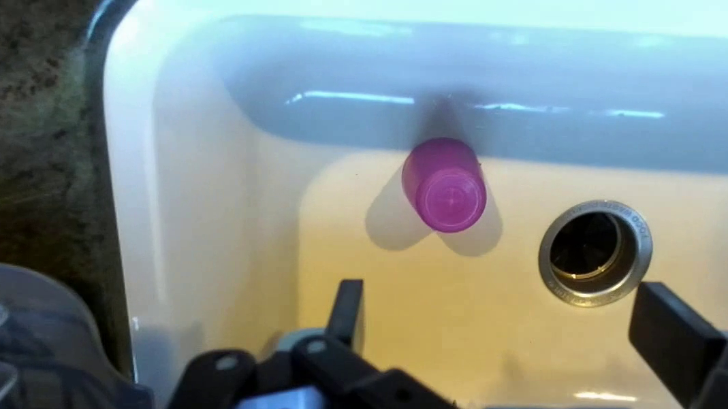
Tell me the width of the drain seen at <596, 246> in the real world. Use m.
I'd put it at 0.113 m.
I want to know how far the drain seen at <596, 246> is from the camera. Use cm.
Depth: 51.6 cm.
